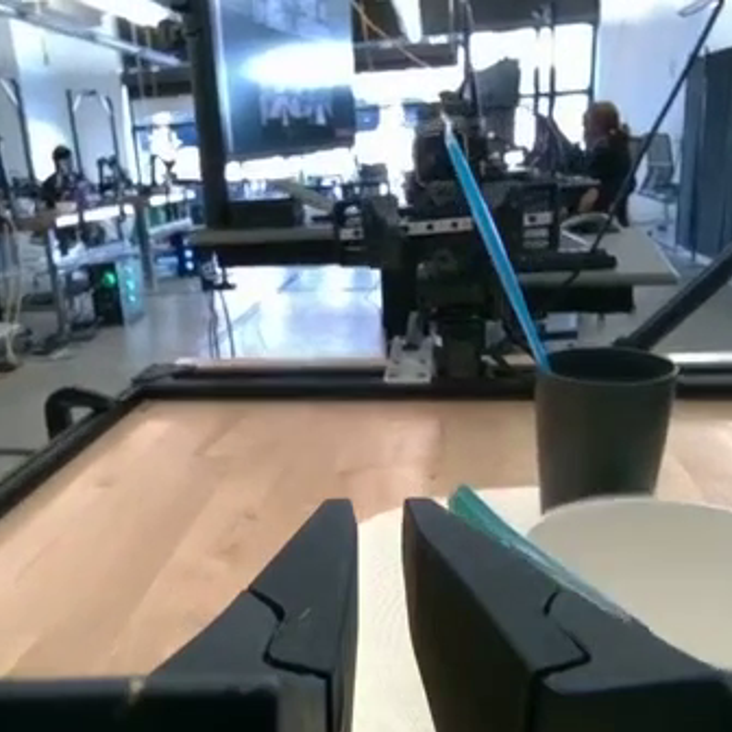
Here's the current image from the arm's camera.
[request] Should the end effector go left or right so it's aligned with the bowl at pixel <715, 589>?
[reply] Hmm, right.
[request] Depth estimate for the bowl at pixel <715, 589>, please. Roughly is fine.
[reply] Maybe 343 mm.
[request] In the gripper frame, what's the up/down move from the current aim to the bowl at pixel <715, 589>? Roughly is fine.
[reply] Jog 149 mm down.
